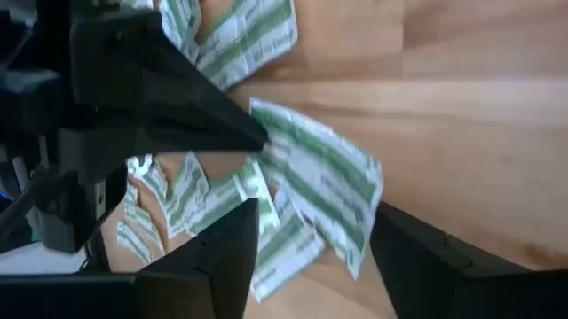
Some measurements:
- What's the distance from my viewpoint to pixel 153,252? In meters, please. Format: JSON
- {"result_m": 0.292}
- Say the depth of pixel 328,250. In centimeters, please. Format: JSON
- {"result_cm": 12.9}
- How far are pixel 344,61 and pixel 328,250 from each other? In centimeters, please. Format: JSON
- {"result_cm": 8.1}
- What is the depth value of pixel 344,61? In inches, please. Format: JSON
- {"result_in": 4.2}
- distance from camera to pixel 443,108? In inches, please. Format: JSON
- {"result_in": 3.4}
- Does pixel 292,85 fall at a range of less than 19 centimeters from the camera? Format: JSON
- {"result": true}
